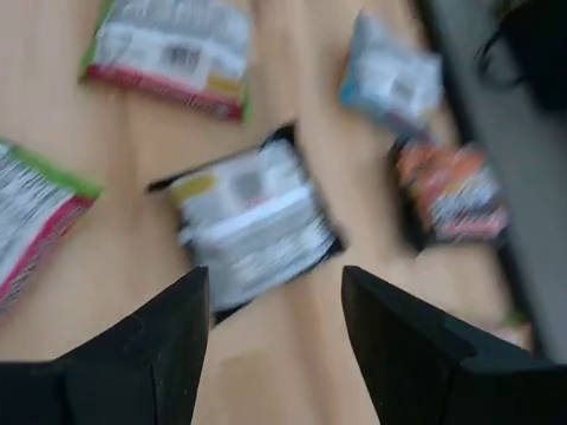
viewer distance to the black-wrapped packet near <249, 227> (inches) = 11
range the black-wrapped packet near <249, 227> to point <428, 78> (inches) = 11
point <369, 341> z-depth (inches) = 4
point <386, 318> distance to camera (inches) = 3
